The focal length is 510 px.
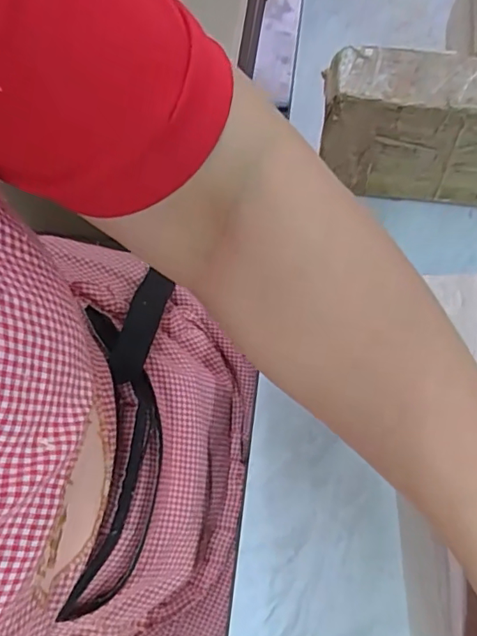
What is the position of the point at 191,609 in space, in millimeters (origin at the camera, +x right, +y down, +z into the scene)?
(-41, 254, 409)

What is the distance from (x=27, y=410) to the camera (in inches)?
7.31

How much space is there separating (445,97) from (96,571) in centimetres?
38.9

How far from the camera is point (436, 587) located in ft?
0.90

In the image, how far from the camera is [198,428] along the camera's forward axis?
405mm

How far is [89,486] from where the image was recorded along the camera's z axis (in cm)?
27.0

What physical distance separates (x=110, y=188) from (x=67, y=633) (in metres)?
0.31

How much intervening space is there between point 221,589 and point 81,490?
23.2 centimetres

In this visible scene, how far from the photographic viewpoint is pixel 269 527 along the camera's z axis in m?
0.35

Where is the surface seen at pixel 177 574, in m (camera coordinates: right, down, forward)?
(-0.048, 0.201, 0.373)

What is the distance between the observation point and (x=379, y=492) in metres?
0.36

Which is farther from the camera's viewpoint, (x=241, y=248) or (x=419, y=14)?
(x=419, y=14)

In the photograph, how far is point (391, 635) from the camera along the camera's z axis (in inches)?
12.84

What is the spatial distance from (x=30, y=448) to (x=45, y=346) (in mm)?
39

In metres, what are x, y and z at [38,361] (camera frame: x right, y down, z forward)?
(-0.074, 0.018, 0.191)

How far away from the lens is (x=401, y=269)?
20.0 cm

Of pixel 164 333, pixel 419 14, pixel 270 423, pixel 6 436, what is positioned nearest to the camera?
pixel 6 436

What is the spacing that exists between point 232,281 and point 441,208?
0.986 feet

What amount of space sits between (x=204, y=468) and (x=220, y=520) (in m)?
0.08

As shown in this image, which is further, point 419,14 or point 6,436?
point 419,14

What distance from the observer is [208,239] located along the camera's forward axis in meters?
0.20

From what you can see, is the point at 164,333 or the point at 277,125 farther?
the point at 164,333

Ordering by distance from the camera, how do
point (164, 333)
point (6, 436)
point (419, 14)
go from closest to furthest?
point (6, 436) → point (164, 333) → point (419, 14)
